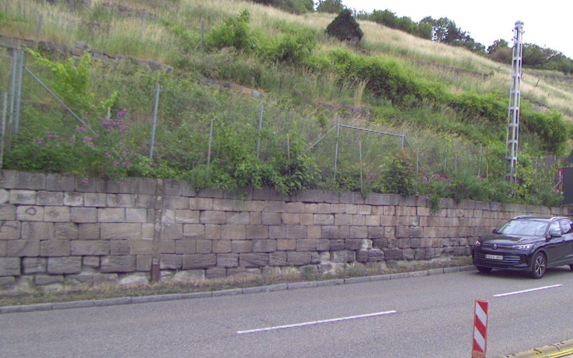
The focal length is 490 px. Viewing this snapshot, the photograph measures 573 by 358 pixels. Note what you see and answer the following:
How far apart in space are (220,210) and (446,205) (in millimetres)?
7565

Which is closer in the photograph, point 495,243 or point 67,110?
point 67,110

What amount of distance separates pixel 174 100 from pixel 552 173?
1686 cm

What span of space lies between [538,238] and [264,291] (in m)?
8.15

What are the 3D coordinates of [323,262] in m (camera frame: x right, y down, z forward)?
(0.92, 2.00, 11.92)

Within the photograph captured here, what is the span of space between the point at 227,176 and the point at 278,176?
4.67 feet

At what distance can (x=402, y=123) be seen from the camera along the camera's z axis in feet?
60.8

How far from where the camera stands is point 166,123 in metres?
13.2

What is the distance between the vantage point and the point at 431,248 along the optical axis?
558 inches

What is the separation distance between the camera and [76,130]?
925cm

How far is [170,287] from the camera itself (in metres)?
9.67

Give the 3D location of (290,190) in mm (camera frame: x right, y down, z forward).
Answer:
(112, 254, 11503)

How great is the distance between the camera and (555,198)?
1990cm

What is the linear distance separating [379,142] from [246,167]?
7284 millimetres

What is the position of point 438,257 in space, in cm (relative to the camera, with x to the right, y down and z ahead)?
(461, 227, 1432)

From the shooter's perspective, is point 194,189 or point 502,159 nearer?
point 194,189

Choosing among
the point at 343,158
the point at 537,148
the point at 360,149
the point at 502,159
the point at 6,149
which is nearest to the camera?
the point at 6,149

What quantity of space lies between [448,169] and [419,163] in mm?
1651

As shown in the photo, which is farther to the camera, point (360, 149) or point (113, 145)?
point (360, 149)

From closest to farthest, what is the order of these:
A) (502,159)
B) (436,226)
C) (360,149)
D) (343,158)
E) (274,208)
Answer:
(274,208) → (343,158) → (436,226) → (360,149) → (502,159)

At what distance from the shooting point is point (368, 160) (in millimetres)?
14820

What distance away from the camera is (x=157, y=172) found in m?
10.4

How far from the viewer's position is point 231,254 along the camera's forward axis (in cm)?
1069
